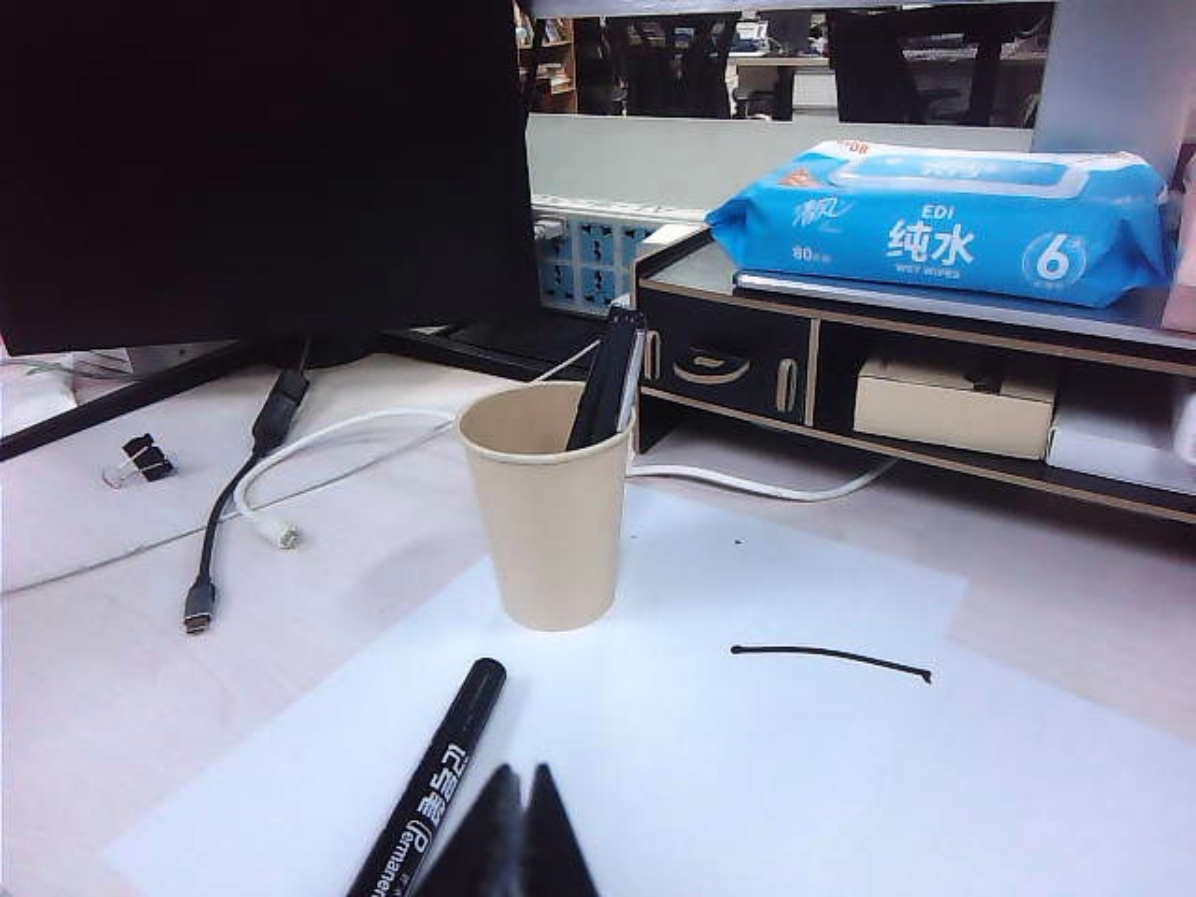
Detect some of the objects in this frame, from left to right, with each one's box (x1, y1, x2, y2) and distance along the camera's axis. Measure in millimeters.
- black computer monitor: [0, 0, 538, 353]; 533 mm
- black binder clip: [103, 434, 174, 490]; 507 mm
- white paper sheet: [107, 488, 1196, 897]; 332 mm
- black USB cable: [183, 338, 310, 635]; 547 mm
- white charging cable: [234, 407, 456, 549]; 445 mm
- black marker pen: [348, 658, 506, 897]; 258 mm
- beige paper cup: [458, 383, 632, 630]; 342 mm
- blue power strip: [536, 217, 660, 316]; 736 mm
- blue wet wipes pack: [706, 140, 1174, 306]; 361 mm
- beige cardboard box: [854, 346, 1056, 460]; 409 mm
- white box: [1046, 368, 1196, 495]; 398 mm

